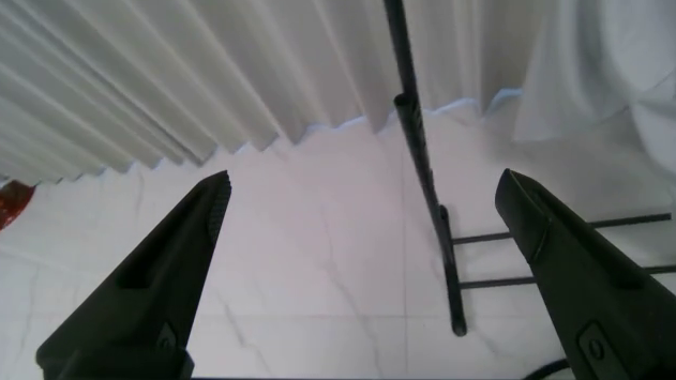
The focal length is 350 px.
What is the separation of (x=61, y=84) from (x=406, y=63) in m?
1.509

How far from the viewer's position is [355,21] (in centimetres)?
109.0

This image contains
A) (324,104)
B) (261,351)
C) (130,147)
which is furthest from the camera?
(130,147)

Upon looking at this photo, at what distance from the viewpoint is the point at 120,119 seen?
147.3cm

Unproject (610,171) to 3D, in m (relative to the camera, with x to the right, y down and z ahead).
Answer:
(0.845, -0.057, 1.073)

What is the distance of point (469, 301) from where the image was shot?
3.341 feet

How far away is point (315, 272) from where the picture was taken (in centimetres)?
123.3

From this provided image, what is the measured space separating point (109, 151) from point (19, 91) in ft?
1.390

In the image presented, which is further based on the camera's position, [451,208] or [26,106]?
[26,106]

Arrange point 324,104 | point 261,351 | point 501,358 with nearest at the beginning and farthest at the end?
point 501,358
point 261,351
point 324,104

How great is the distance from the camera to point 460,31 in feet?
3.667

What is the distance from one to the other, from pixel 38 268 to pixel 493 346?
212.5cm

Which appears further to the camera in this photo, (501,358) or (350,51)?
(350,51)

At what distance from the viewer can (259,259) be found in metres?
1.336

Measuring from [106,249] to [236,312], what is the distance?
859mm

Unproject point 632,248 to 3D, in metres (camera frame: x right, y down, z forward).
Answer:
(0.808, 0.161, 0.946)

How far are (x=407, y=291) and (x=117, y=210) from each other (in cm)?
152.4

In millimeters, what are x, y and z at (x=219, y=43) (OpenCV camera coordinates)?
(-389, -482, 1136)

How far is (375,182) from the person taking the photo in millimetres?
1343

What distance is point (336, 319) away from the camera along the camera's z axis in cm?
112.1

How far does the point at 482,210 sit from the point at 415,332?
0.449m

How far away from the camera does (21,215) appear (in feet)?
6.686

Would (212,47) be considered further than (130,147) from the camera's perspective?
No
